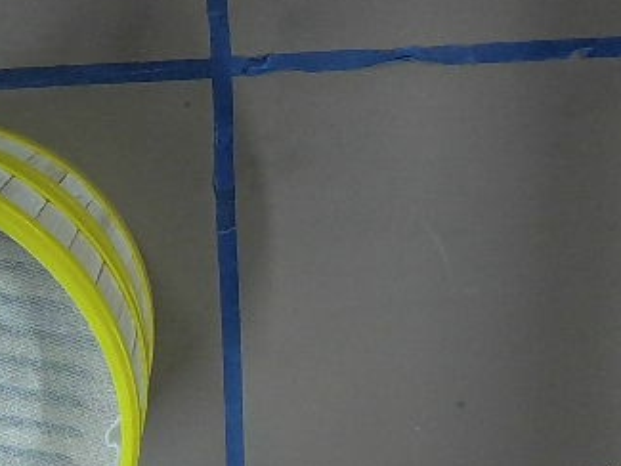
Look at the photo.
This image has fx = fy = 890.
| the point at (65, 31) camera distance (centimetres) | 42.7 |
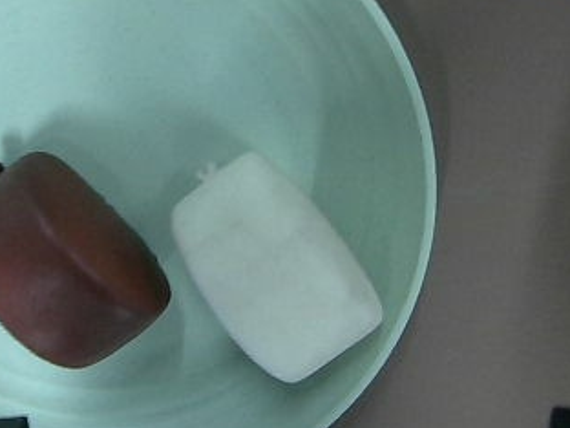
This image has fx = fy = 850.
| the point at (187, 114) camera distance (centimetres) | 25.0 |
